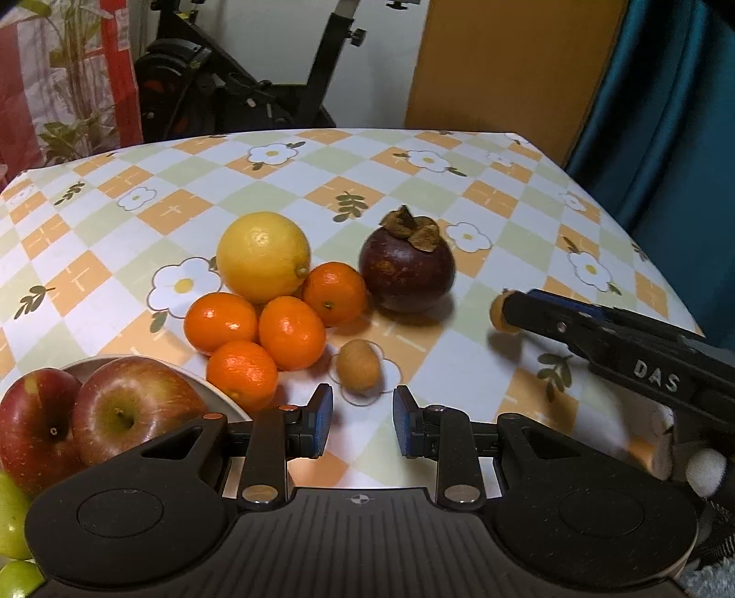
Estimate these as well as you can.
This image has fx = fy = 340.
Operator: Distance of the checked tablecloth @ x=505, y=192 from the lens? A rough figure will do. Use a full sentence.
Robot: The depth of the checked tablecloth is 36 centimetres.
Operator: Distance of the lemon from the lens? A rough figure will do. Use a full sentence.
Robot: The depth of the lemon is 18 centimetres.
Operator: Distance of the dark mangosteen from the lens? A rough figure will do. Use a full sentence.
Robot: The depth of the dark mangosteen is 19 centimetres.
Operator: Distance of the orange panel from the lens? A rough figure will do. Use a full sentence.
Robot: The depth of the orange panel is 42 centimetres.
Operator: Distance of the white plate from the lens? A rough figure will do. Use a full sentence.
Robot: The depth of the white plate is 15 centimetres.
